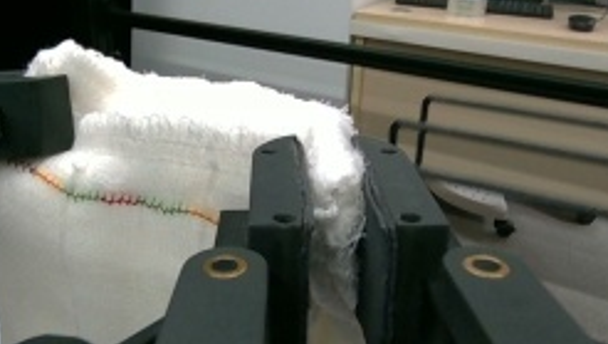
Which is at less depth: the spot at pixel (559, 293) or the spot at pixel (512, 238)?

Closer: the spot at pixel (559, 293)

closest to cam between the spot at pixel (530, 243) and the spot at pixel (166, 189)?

The spot at pixel (166, 189) is closest.

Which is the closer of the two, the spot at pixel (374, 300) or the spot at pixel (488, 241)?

Should be the spot at pixel (374, 300).

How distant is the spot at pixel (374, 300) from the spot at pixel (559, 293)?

Approximately 172 cm.

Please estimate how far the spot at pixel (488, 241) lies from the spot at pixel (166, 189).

They're about 182 cm apart.

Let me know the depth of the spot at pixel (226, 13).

Depth: 164 cm.

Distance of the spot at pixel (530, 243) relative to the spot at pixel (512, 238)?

I get 6 cm.

